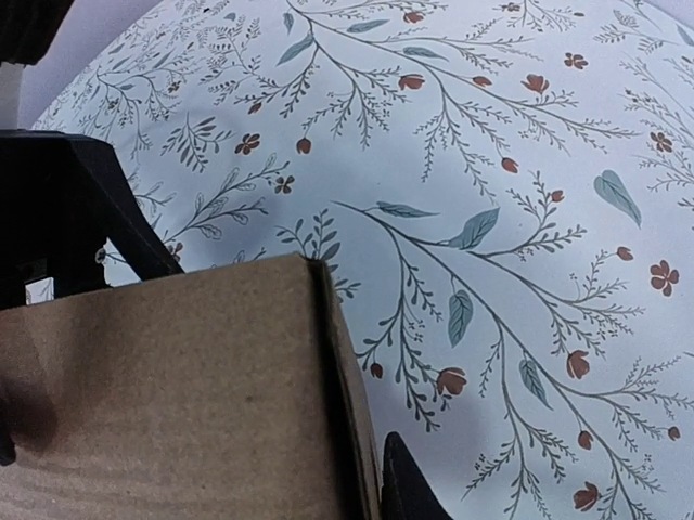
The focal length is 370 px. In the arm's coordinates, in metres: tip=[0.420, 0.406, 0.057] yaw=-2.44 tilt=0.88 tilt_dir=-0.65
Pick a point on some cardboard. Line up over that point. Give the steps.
Cardboard: at (201, 395)
Where the gripper would land: (384, 436)
Error right in the image ≈ -0.007 m
Error up in the image ≈ 0.012 m
Image right, in the arm's axes = (cos(yaw), sin(yaw)) = (cos(-2.44), sin(-2.44)) = (-0.764, -0.645)
Image up, in the arm's axes = (-sin(yaw), cos(yaw)) = (0.645, -0.764)
Move = error right * image right + error up * image up = -0.007 * (-0.764, -0.645) + 0.012 * (0.645, -0.764) = (0.013, -0.005) m
New position = tip + move = (0.420, 0.406) + (0.013, -0.005) = (0.433, 0.401) m
Length of the move = sqrt(0.013^2 + (-0.005)^2) = 0.014 m
Lined up already (within 0.02 m)? 0.014 < 0.02, so yes
